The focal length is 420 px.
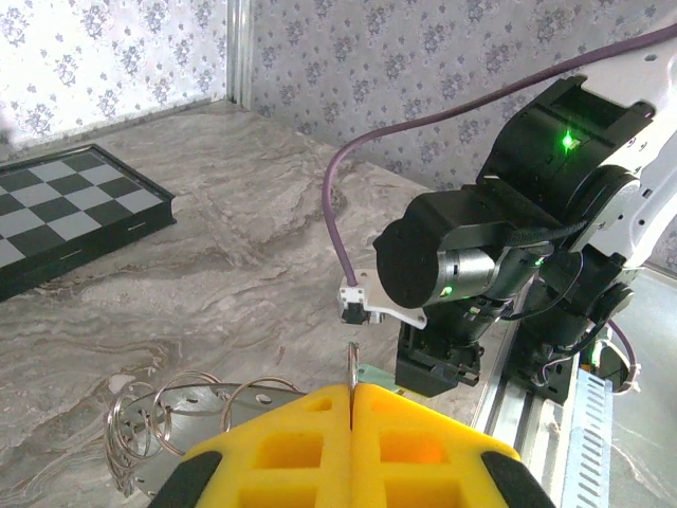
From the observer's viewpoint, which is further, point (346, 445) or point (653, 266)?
point (653, 266)

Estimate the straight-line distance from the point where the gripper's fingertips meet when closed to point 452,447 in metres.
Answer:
0.03

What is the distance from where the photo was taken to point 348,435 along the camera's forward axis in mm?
68

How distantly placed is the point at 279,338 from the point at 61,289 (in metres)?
0.24

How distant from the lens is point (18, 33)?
568mm

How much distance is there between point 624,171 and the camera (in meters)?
0.24

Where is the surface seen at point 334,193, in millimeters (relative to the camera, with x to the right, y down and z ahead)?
(-15, -102, 691)

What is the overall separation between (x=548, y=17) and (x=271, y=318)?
606 mm

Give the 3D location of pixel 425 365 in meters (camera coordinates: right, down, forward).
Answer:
(0.067, 0.091, 0.340)

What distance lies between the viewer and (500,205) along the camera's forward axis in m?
0.26

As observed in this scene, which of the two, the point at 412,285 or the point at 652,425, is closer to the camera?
the point at 412,285

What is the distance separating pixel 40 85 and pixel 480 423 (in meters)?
0.76

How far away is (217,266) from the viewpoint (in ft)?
1.67

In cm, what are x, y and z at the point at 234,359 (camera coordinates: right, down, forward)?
(-10.9, 10.4, 41.1)

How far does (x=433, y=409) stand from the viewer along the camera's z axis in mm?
410

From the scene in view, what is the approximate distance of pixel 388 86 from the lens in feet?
2.63

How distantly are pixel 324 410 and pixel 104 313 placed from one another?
16.58 inches

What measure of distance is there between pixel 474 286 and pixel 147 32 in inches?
29.96

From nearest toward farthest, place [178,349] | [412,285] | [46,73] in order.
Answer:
[412,285] < [178,349] < [46,73]

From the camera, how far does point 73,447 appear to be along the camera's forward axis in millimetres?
323

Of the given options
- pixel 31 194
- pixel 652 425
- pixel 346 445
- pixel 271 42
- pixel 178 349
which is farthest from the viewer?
pixel 271 42

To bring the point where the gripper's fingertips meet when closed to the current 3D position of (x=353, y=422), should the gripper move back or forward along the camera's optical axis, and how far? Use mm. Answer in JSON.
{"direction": "back", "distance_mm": 20}

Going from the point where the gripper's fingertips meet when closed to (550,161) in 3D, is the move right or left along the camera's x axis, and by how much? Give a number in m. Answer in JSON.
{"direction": "right", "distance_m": 0.126}

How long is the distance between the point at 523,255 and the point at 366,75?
652 mm

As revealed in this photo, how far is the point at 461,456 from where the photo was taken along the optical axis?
6.2cm

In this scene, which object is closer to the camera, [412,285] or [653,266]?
[412,285]

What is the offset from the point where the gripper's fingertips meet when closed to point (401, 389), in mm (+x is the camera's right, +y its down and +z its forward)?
(57, 100, 321)
